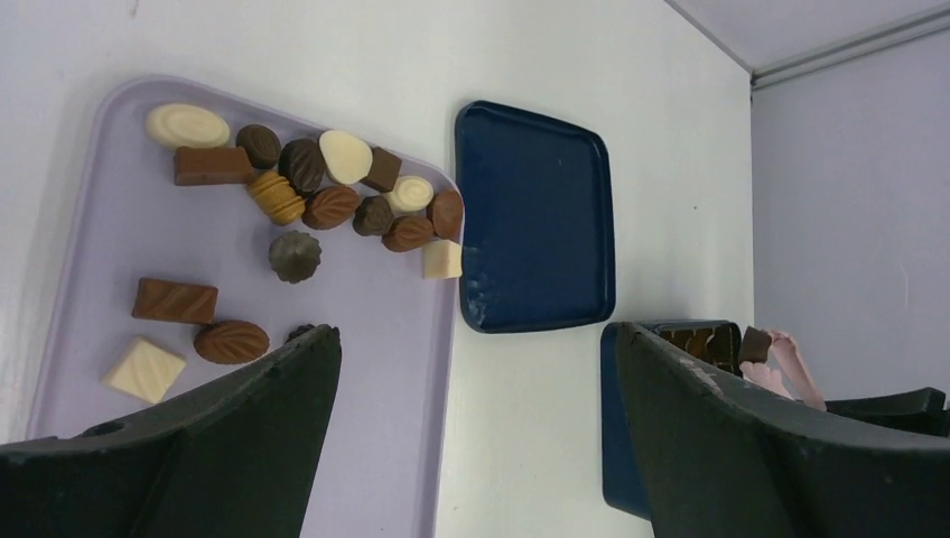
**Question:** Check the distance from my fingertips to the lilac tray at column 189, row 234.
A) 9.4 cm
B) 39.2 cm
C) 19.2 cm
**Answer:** C

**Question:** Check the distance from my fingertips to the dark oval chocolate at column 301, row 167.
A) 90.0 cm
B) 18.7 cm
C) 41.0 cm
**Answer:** B

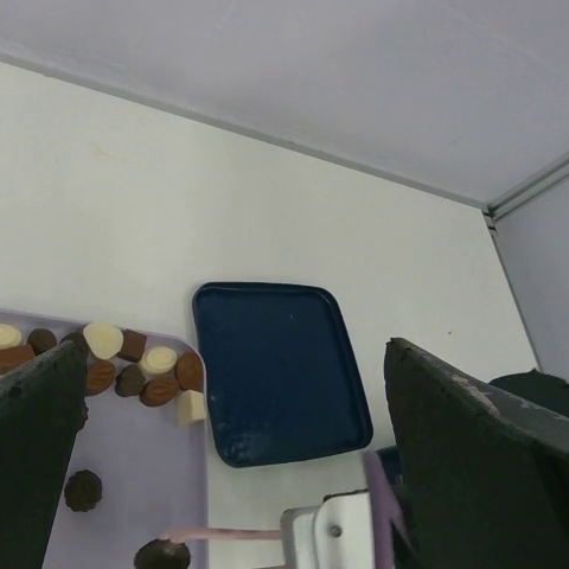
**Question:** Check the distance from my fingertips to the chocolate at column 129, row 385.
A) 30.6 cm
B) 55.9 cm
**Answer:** A

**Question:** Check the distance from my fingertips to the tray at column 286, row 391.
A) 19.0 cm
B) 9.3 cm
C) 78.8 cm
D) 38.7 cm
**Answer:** D

